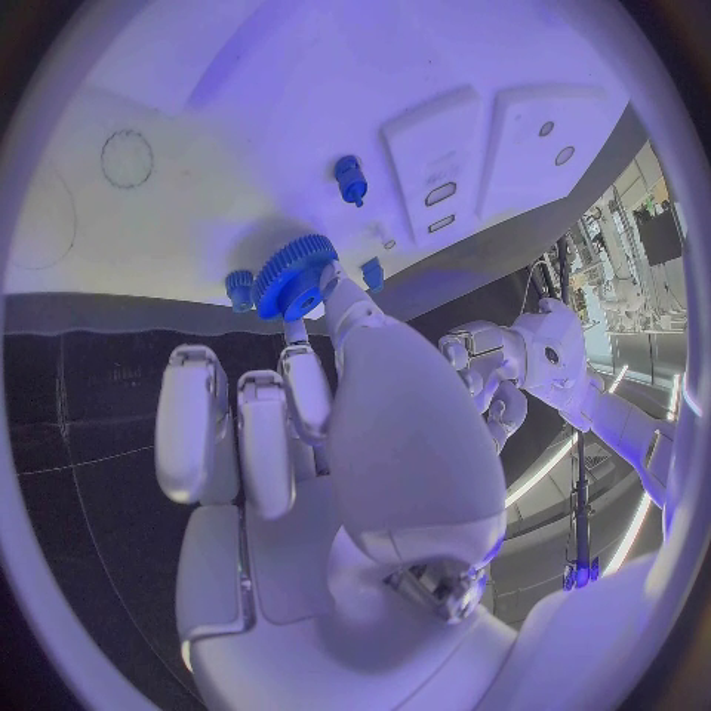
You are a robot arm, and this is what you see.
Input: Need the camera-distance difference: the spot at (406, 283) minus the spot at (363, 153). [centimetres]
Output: 22 cm
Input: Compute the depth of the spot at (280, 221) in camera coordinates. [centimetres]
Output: 11 cm
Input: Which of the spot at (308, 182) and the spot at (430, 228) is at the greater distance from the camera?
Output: the spot at (430, 228)
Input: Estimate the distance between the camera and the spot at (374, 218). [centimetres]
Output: 14 cm
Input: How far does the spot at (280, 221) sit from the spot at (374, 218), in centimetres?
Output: 7 cm
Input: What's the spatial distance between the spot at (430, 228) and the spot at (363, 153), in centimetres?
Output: 10 cm
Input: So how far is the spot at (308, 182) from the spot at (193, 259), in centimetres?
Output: 8 cm
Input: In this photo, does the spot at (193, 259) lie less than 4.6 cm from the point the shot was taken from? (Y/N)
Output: N
